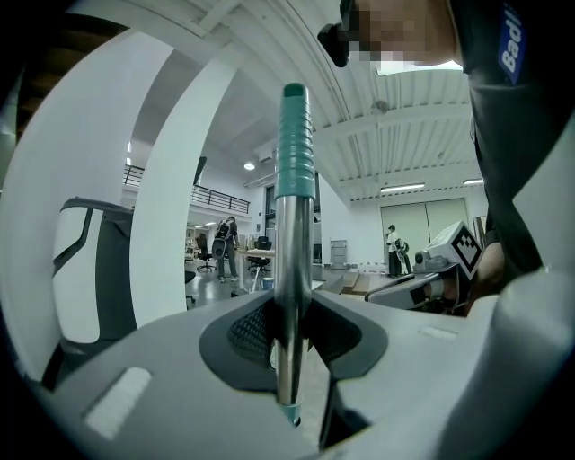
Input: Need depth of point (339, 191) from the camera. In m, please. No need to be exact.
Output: Roughly 3.59 metres.
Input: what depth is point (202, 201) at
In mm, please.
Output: Maybe 5525 millimetres.
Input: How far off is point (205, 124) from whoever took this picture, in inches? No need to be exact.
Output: Roughly 21 inches from the viewpoint.
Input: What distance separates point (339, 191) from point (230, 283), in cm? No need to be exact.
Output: Close to 364 centimetres.
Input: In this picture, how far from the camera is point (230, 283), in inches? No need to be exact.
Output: Its depth is about 111 inches.
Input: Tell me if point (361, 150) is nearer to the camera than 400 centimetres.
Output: yes
